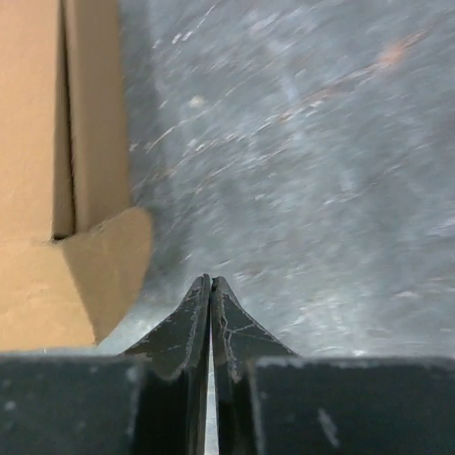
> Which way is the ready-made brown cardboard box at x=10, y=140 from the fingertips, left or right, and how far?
Left: 9.7 centimeters.
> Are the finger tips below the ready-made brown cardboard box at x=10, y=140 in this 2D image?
Yes.
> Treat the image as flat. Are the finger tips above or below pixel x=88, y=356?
Above.
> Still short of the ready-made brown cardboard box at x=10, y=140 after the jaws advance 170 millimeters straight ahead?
No.
